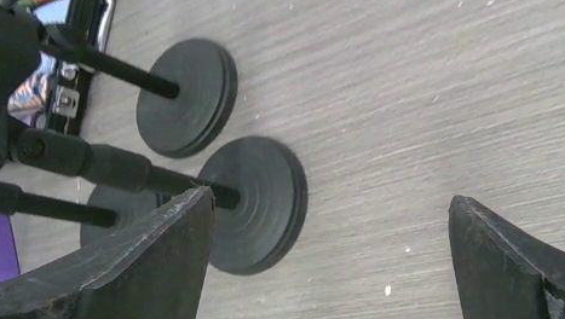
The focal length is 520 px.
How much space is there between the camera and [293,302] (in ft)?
1.24

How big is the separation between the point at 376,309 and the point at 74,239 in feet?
1.11

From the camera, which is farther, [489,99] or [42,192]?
[42,192]

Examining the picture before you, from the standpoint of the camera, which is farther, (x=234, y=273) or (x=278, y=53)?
(x=278, y=53)

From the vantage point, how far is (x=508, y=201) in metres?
0.30

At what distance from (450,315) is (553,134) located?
12.5 centimetres

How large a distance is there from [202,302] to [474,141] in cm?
24.7

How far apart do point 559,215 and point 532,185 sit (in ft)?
0.08

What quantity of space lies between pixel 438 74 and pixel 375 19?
0.242ft

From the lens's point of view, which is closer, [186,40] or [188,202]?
[188,202]

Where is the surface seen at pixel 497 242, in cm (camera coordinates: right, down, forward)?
(4.4, 1.7, 10.2)

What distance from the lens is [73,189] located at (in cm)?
57.0

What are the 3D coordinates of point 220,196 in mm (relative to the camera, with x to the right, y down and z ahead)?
(-44, 27, 393)

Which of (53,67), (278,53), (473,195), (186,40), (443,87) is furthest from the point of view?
(53,67)

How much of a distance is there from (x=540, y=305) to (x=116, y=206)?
0.45m

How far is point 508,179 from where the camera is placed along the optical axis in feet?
1.00

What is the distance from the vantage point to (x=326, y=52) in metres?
0.41

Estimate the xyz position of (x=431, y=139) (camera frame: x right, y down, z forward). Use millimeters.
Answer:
(100, -13, 343)

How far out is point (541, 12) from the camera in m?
0.32

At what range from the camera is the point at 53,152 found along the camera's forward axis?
0.936ft

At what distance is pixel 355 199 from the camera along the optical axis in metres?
0.37

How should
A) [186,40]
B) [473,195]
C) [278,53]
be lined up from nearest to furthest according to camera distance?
1. [473,195]
2. [278,53]
3. [186,40]

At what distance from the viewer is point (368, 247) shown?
0.35 meters
